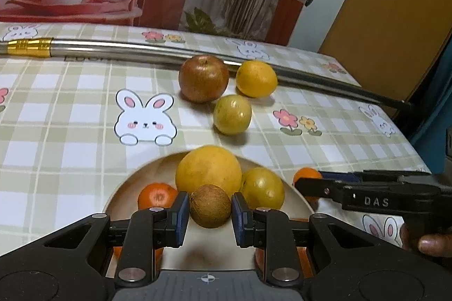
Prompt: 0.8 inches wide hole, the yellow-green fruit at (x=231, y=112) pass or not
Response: No.

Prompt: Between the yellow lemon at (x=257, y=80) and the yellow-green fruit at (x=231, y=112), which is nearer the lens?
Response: yellow-green fruit

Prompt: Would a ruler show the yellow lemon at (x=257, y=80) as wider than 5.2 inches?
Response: No.

